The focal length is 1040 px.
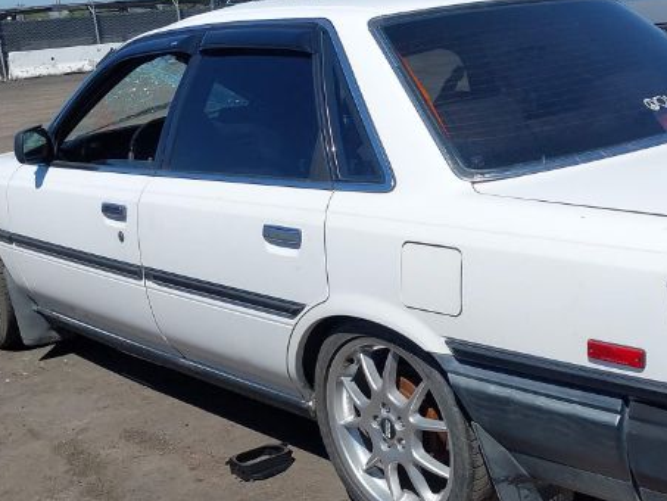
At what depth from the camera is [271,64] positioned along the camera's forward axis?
11.8 ft

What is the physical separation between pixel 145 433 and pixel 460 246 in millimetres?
2144

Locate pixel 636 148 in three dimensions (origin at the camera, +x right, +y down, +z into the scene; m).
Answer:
(0.91, -0.31, 3.04)

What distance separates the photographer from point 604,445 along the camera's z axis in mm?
2426

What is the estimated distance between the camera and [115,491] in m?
3.87

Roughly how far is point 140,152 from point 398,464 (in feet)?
6.25

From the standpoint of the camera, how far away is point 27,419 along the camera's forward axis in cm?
466

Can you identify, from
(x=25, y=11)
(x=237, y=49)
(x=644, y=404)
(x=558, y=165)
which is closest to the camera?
(x=644, y=404)

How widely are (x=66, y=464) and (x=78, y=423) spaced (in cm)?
42

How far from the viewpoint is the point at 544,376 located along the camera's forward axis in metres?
2.54

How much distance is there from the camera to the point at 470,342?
2688 millimetres

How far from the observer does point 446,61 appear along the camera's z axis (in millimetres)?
3196

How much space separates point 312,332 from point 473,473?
28.5 inches

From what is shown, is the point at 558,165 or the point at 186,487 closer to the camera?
the point at 558,165

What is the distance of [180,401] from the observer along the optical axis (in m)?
4.67

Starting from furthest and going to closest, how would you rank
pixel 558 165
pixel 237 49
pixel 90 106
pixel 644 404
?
pixel 90 106 > pixel 237 49 > pixel 558 165 > pixel 644 404

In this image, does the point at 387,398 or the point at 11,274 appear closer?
the point at 387,398

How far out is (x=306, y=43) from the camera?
135 inches

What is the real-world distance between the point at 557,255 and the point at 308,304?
99cm

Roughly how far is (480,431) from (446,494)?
31 cm

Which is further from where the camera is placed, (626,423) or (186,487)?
(186,487)

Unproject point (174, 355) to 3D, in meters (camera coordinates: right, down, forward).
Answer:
(-0.61, 0.41, 4.10)

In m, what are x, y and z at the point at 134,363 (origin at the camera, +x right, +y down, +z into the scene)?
(-0.98, 0.56, 5.26)
